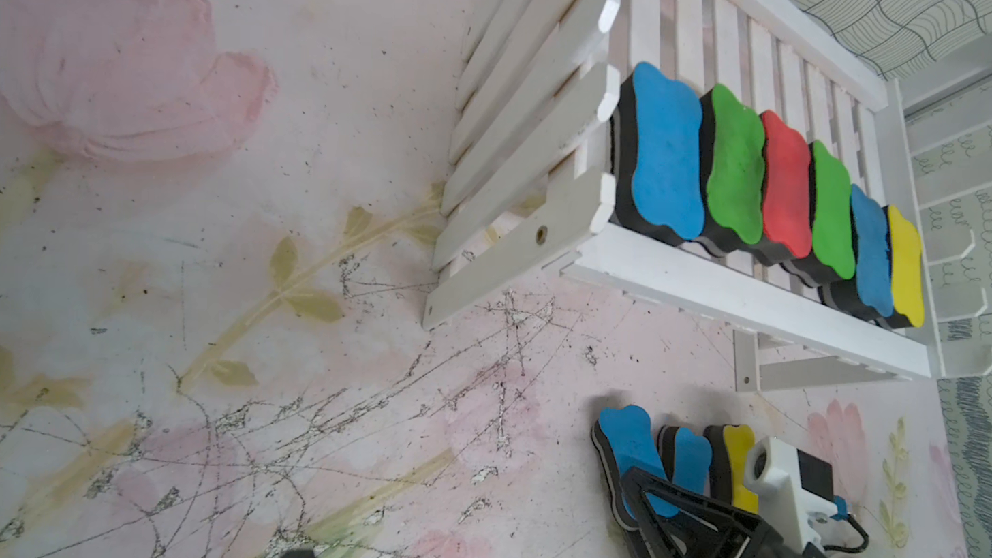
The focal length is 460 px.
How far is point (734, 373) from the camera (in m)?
0.414
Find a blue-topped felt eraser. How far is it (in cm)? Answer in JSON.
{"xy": [661, 114], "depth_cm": 19.1}
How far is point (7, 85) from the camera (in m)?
0.204
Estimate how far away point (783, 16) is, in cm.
28.7
